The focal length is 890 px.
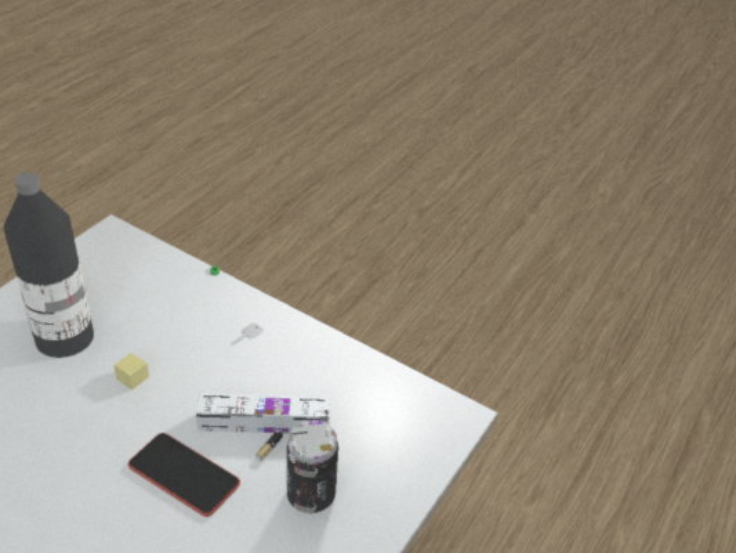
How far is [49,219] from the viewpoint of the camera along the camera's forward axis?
1.278 metres

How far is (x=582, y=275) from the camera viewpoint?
2.622 m

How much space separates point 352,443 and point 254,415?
151 mm

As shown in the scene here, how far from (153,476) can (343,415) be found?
0.287m

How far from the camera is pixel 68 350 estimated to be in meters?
1.425

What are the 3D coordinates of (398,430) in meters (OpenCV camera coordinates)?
(0.047, 0.235, 1.359)

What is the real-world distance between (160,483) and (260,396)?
184 mm

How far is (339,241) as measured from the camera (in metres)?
2.671

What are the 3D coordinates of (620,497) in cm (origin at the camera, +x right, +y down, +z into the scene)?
(59.3, 51.8, 204.9)

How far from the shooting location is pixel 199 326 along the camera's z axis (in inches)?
58.91

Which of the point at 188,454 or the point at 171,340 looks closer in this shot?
the point at 188,454

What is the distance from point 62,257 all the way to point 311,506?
50.2 centimetres

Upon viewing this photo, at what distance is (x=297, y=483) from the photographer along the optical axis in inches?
47.21

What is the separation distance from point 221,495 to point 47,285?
1.301ft

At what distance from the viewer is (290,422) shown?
132.6 cm

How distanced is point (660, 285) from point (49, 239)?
73.85 inches

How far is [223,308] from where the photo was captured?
60.24 inches

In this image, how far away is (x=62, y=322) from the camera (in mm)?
1385

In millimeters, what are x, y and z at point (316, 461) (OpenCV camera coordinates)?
(-65, 239, 1163)
